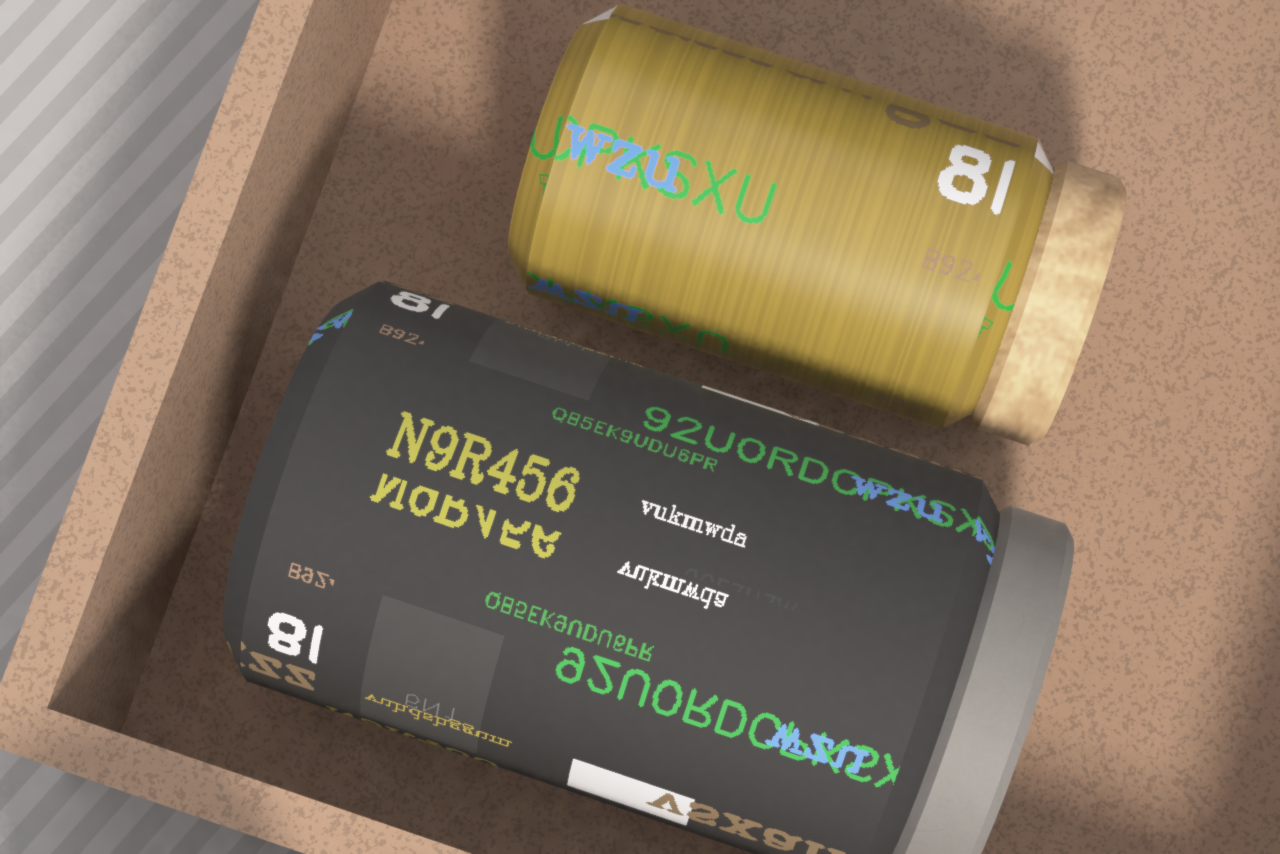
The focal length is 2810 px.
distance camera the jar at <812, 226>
54.2 centimetres
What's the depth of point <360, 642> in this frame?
51.8 centimetres
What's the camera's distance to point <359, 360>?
52.0 centimetres
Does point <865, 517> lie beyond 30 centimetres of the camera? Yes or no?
Yes
